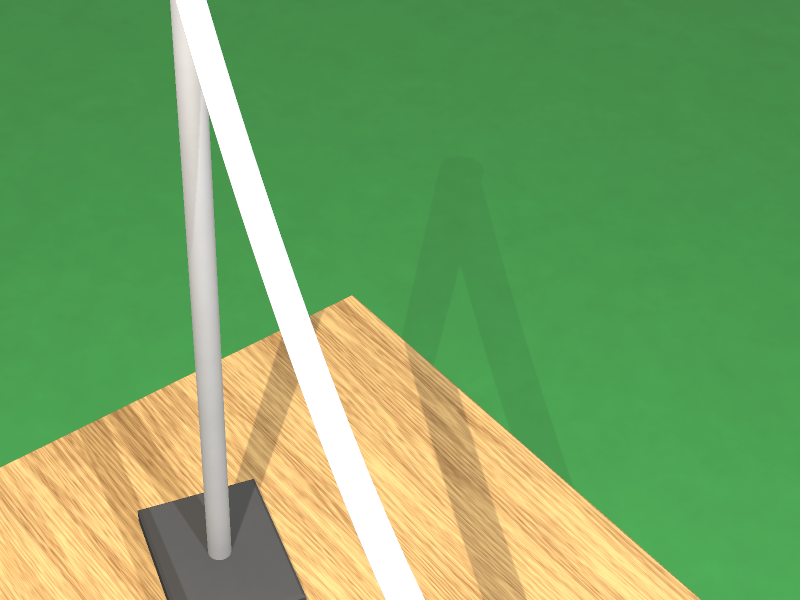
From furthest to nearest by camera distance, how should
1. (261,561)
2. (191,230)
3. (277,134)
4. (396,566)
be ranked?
(277,134) > (261,561) > (191,230) > (396,566)

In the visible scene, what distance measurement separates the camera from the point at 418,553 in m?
0.952

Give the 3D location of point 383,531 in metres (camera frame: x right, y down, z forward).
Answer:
(-0.006, 0.090, 0.559)

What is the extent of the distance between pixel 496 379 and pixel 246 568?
128.8 cm

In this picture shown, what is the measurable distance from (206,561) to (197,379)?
0.159 metres

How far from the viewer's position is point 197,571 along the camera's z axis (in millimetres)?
915

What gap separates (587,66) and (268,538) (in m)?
2.072

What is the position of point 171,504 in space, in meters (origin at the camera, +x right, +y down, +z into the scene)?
(-0.152, 0.136, 0.955)

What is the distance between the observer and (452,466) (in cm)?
101.2

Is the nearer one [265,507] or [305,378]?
[305,378]

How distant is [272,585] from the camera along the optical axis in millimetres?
909

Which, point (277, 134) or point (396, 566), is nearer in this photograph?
point (396, 566)

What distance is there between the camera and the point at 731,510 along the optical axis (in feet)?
6.582

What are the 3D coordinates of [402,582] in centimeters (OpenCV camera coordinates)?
(0.1, 10.7, 54.5)

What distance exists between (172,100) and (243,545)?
6.170ft

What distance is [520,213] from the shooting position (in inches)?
98.13

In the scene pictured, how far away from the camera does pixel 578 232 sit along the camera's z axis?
246.0 centimetres

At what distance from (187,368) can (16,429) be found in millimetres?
266

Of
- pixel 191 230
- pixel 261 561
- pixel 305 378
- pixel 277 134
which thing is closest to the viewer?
pixel 305 378

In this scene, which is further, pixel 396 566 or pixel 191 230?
pixel 191 230

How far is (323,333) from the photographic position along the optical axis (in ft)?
3.638

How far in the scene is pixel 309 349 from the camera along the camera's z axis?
59.9 centimetres

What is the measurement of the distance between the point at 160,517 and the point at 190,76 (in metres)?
0.368
